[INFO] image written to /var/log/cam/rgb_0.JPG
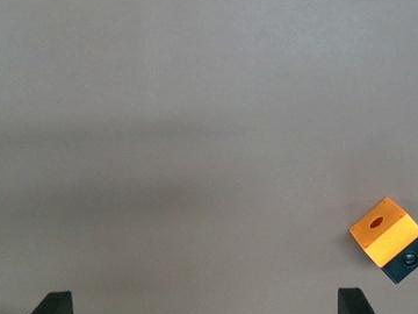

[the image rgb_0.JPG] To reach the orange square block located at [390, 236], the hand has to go right.
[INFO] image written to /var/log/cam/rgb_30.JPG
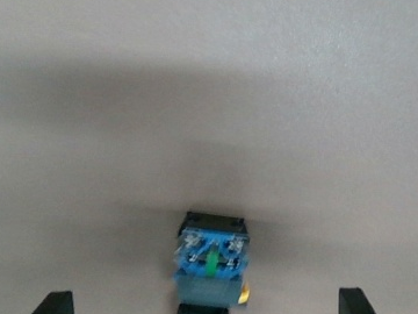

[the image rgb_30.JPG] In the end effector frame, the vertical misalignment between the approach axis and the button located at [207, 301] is 3.0 centimetres down.
